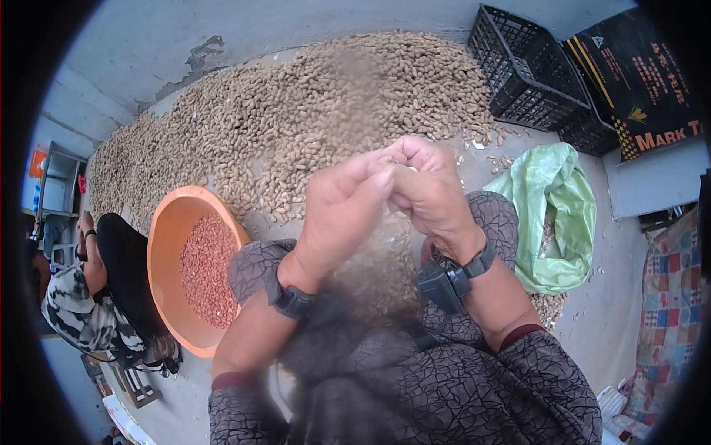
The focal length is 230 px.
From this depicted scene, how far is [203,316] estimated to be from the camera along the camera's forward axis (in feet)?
1.95

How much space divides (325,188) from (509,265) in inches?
11.09

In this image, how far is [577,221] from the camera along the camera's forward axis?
1.494 feet

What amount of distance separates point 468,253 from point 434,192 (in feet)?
0.27

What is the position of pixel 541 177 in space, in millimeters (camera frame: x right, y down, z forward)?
(411, -116, 422)

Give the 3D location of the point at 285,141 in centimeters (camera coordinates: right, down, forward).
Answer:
(-27.4, -27.3, 67.2)

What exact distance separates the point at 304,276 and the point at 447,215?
132 millimetres

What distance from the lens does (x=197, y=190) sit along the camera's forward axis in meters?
0.50

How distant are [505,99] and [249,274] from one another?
2.684 ft

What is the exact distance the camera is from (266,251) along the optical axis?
26.2 centimetres

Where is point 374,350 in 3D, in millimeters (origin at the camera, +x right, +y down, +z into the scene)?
(7, 189, 309)

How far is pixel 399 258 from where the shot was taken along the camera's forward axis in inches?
25.24

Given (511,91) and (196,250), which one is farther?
(196,250)

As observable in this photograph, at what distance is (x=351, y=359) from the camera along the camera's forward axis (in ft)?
0.99

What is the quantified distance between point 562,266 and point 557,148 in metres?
0.32

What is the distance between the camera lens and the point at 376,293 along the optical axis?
609 mm

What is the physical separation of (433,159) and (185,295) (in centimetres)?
91.3

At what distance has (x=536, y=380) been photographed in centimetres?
18.1

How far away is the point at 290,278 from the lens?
0.19m
